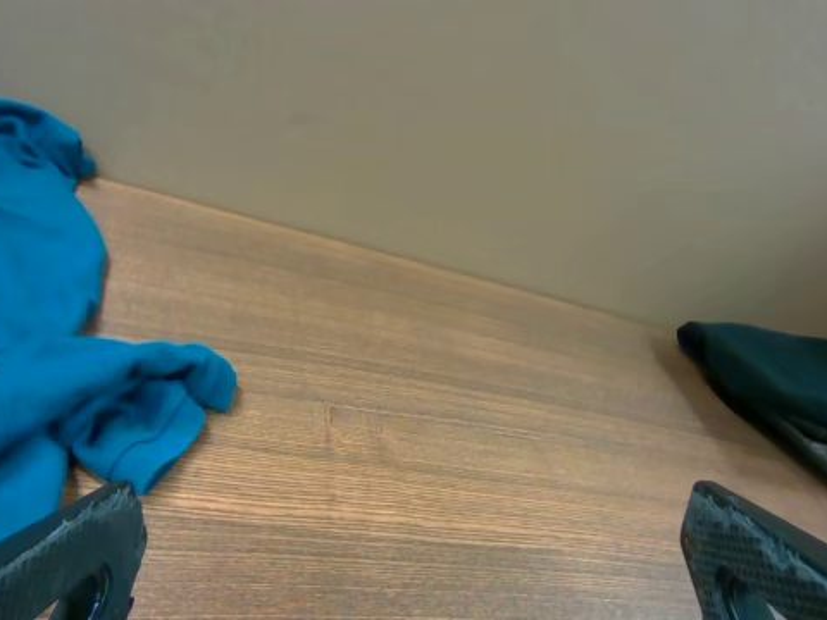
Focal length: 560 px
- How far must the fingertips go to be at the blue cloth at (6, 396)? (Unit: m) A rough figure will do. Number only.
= 0.24
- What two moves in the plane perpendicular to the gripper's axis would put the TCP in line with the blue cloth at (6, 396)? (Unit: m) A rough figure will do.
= left by 0.18 / down by 0.07
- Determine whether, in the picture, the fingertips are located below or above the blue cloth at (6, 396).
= below
